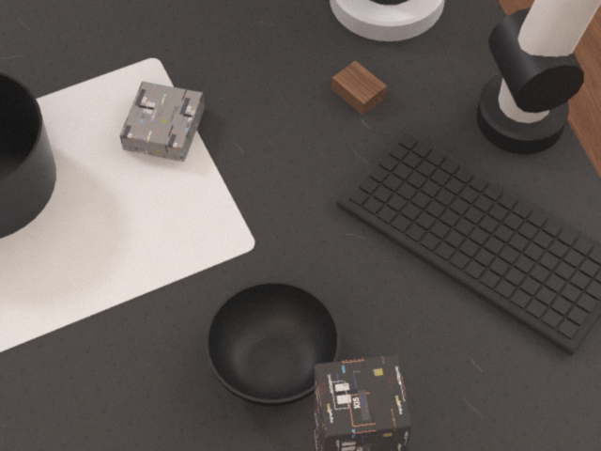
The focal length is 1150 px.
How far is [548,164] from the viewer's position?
1.306 metres

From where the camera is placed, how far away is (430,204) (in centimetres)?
125.9

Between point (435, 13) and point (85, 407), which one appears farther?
point (435, 13)

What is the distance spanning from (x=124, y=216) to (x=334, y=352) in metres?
0.297

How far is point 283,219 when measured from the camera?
1270 millimetres

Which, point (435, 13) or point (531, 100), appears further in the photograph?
point (435, 13)

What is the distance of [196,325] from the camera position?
1201mm

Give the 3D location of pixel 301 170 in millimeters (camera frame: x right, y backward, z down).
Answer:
(2, -1304, -62)

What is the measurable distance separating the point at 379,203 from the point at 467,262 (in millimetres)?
117

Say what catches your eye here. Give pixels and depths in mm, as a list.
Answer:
- box [162,121]: 1305 mm

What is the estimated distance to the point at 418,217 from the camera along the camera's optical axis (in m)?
1.253

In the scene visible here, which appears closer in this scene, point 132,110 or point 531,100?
point 531,100

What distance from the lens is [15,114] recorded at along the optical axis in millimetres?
1313

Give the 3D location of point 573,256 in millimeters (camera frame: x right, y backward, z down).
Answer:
(290, -1223, 32)

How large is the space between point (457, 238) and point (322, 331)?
186 millimetres

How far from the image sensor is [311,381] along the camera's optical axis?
1152 mm

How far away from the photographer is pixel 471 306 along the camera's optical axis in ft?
3.972

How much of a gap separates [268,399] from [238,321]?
110 millimetres
